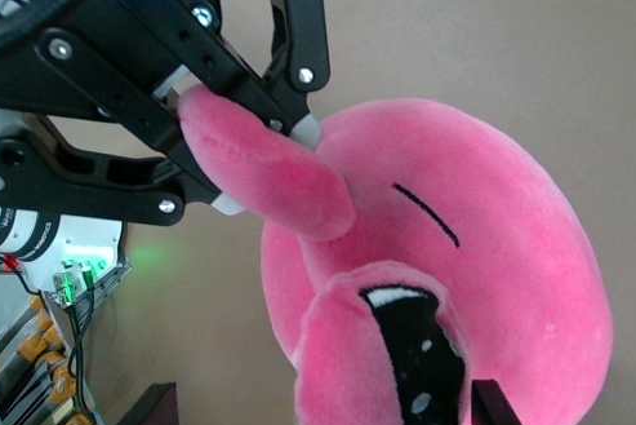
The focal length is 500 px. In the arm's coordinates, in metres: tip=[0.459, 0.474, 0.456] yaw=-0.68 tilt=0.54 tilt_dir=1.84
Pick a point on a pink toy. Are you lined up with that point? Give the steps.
Pink toy: at (430, 266)
Where the gripper would land: (523, 324)
Gap right in the image ≈ 0.037 m (as if seen from straight overhead; perspective puts the point's pixel left of the landing spot)
Gap up in the image ≈ 0.039 m
Image right, in the arm's axes = (cos(yaw), sin(yaw)) = (cos(-0.68), sin(-0.68)) = (0.778, -0.629)
Image up, in the arm's axes = (-sin(yaw), cos(yaw)) = (0.629, 0.778)
Move = gap right × image right + gap up × image up = 0.037 × (0.778, -0.629) + 0.039 × (0.629, 0.778) = (0.053, 0.007) m
New position = tip + move = (0.459, 0.474) + (0.053, 0.007) = (0.512, 0.481) m
Length of the move = √(0.053² + 0.007²) = 0.053 m
Lined up (within 0.02 m)? 0.053 ≥ 0.02, so no
